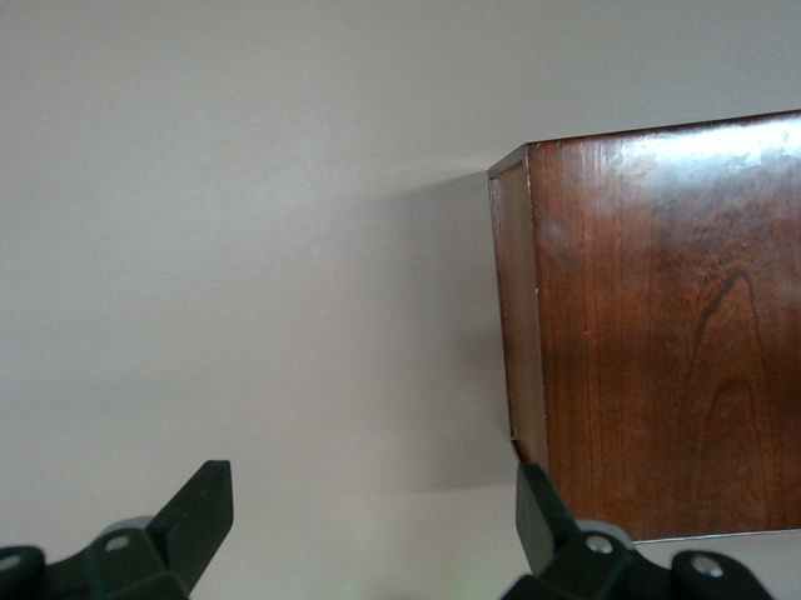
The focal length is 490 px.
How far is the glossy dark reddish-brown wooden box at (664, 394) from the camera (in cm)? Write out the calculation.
True size ≈ 33.9 cm
Opposite edges: (644, 130), (675, 537)
Size in pixels = √((675 - 644)² + (537 - 130)²) = 408 px
Distance from the camera = focal length × true size / size in pixels = 490 × 33.9 / 408 = 40.7 cm
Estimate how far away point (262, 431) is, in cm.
64.0
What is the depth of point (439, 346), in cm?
61.1
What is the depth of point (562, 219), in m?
0.371
